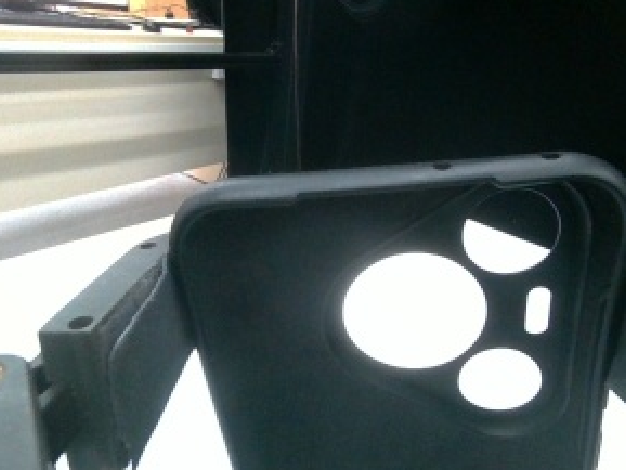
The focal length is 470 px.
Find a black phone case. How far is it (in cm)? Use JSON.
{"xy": [334, 416], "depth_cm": 9.1}
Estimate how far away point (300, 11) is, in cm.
141.5
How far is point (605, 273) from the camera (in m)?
0.08
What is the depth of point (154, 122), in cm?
166.5
